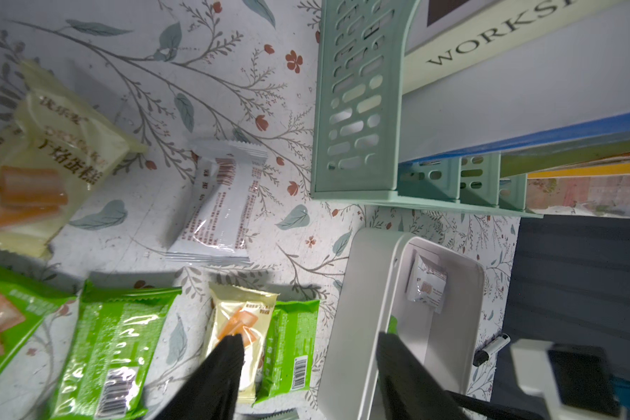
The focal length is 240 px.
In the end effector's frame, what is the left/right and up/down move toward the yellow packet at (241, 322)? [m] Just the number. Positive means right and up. -0.047, -0.054
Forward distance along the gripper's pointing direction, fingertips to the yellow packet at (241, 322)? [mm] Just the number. 56
